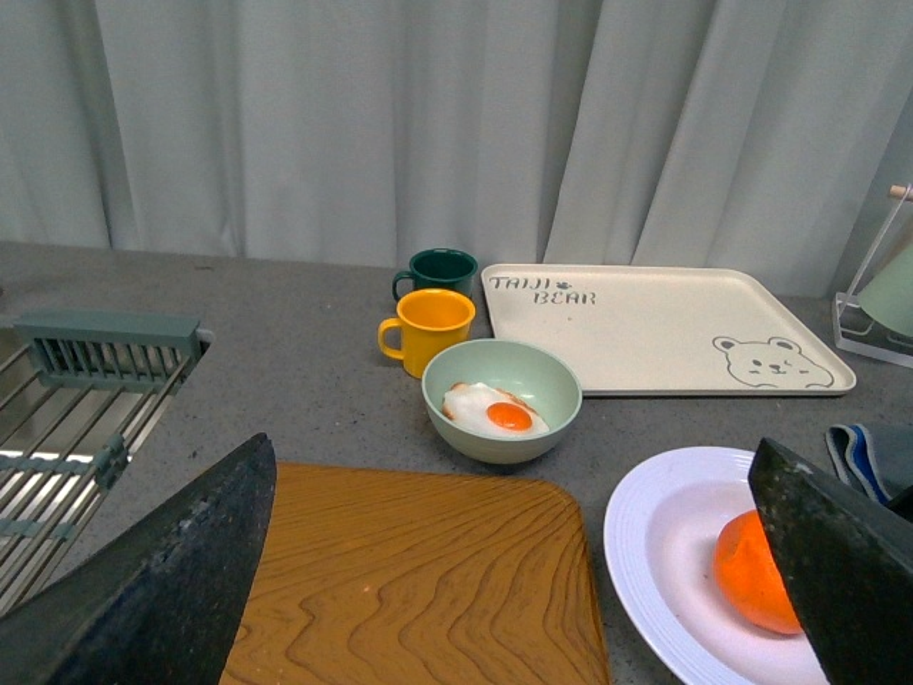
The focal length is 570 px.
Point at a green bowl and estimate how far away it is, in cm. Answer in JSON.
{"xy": [521, 370], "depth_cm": 53.5}
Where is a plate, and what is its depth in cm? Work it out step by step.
Location: (635, 328)
Endpoints: (493, 328), (815, 335)
Size in the image = √((815 - 493)² + (335 - 328)²) = 322 px
Physical size ≈ 38.2 cm
Depth = focal length × physical size / size in the image = 570 × 38.2 / 322 = 67.6 cm
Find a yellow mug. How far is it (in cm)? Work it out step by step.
Location: (435, 317)
Endpoints: (400, 360), (456, 291)
Size in the image = √((456 - 400)² + (360 - 291)²) = 89 px
Physical size ≈ 9.0 cm
Depth = focal length × physical size / size in the image = 570 × 9.0 / 89 = 57.6 cm
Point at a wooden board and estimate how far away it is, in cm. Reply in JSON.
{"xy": [397, 578], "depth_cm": 37.5}
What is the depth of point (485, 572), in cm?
38.1
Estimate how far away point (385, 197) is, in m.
0.73
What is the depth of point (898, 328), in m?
0.62
